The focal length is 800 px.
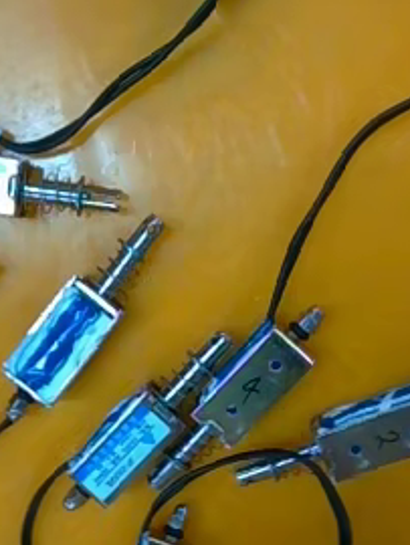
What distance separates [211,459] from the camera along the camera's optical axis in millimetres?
204

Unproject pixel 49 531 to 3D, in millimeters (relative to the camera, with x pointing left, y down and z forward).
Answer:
(42, 70, 206)

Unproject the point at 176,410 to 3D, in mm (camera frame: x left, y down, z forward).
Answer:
(7, 35, 198)

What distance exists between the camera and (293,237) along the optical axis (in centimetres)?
19.7

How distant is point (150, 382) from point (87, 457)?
2.5 centimetres

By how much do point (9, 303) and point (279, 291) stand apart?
6.8 cm

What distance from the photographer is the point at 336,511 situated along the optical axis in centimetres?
20.1

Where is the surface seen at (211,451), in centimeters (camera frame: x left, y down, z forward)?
(-0.2, 4.6, 20.2)

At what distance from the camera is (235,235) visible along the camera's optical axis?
0.201 metres

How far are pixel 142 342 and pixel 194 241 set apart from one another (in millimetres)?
29

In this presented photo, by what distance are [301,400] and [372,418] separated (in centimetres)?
2.0

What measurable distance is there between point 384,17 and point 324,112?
25 mm

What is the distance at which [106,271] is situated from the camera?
193 millimetres

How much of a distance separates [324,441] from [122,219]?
7.4 centimetres

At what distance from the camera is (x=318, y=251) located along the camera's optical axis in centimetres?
20.2

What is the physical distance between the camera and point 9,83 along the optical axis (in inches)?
7.75

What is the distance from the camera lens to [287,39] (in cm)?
19.8

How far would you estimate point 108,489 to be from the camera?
0.192 m
